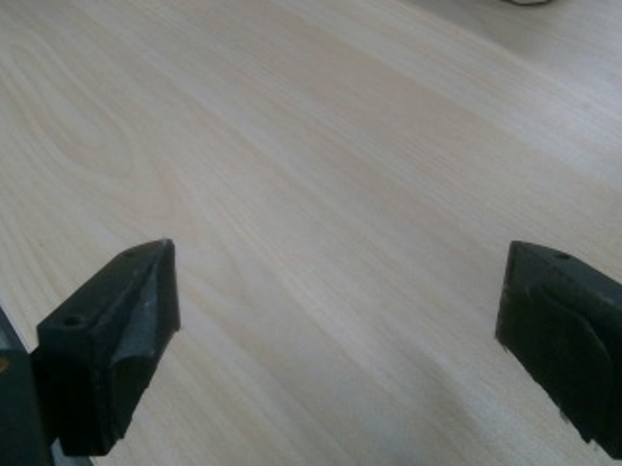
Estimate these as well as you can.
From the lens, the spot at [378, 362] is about 0.132 m away.
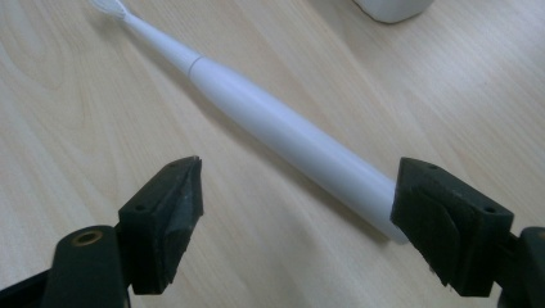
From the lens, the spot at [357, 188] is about 0.148 m away.
